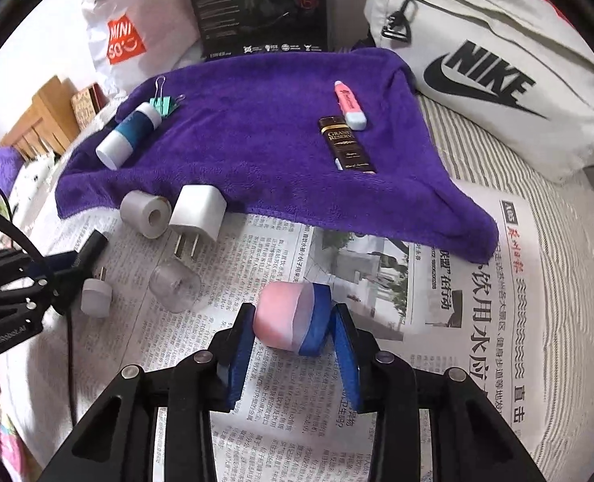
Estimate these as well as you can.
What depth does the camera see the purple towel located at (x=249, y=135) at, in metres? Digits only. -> 0.196
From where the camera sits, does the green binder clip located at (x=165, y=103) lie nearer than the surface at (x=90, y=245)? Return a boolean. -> False
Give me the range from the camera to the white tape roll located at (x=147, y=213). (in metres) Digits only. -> 0.141
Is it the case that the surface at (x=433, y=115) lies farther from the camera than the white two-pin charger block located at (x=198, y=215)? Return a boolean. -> True
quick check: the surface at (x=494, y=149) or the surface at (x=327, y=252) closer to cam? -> surface at (x=327, y=252)
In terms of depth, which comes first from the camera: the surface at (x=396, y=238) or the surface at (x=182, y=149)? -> surface at (x=396, y=238)
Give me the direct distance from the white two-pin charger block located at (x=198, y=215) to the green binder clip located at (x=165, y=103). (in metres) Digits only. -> 0.202
